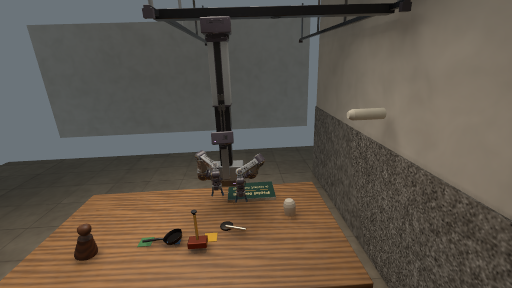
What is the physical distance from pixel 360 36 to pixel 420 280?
2.350 meters

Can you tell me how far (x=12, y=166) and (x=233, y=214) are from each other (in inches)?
246.74

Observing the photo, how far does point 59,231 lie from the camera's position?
2.087 m

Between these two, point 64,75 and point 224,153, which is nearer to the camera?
point 224,153

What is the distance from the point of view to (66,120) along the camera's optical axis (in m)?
7.548

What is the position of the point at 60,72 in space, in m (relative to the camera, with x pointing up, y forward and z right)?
(2.060, 7.109, -5.631)

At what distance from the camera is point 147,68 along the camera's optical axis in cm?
722.5

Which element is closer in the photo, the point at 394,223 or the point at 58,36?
the point at 394,223

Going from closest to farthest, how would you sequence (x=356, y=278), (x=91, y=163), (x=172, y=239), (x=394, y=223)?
(x=356, y=278) < (x=172, y=239) < (x=394, y=223) < (x=91, y=163)

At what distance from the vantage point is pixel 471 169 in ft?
4.743

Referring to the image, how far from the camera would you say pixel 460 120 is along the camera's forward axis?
150.2cm

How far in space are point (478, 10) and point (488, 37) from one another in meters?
0.175

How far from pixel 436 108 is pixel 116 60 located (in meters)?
7.847

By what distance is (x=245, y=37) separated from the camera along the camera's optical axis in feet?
23.391

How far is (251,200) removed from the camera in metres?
2.426

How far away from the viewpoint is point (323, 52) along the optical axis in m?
3.867

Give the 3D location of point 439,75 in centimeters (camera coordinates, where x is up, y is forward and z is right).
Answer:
(45.6, 164.2, 122.1)

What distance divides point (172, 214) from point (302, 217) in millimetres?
1179

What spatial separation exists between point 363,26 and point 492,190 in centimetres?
196.1

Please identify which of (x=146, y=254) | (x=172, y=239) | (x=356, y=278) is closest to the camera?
(x=356, y=278)

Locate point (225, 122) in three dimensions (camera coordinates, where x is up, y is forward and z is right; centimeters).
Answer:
(18.4, 211.7, -26.2)

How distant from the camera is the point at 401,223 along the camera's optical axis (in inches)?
82.60

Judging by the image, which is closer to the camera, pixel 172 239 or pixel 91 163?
pixel 172 239
